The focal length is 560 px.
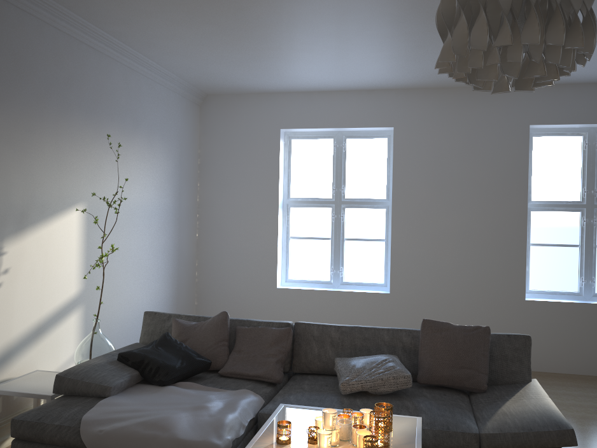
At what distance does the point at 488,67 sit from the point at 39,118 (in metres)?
3.19

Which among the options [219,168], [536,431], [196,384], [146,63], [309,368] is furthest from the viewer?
[219,168]

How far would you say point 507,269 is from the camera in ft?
18.3

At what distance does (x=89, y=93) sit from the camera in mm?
4205

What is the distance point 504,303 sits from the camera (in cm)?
558

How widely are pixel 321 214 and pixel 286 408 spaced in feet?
12.1

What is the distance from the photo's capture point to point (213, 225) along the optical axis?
20.5 feet

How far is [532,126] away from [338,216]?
7.01ft

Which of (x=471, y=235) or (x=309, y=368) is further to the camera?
(x=471, y=235)

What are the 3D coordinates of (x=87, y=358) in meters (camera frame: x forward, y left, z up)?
(3.70, 1.39, -0.89)

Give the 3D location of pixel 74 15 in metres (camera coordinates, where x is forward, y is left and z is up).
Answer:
(3.85, 1.54, 1.43)

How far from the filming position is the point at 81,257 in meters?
4.15

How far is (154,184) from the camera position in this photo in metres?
5.26

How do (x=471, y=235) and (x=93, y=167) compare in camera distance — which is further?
(x=471, y=235)

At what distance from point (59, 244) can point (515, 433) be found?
306cm

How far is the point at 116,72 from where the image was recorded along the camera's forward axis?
456 cm

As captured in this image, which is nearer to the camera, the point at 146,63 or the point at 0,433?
the point at 0,433

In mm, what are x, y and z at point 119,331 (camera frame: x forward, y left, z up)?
(4707, 1494, -903)

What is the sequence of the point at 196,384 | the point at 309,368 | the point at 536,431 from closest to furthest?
the point at 536,431 < the point at 196,384 < the point at 309,368

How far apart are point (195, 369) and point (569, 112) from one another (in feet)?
14.2

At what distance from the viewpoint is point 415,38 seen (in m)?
4.22

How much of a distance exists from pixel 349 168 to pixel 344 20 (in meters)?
2.44

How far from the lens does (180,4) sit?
3654mm
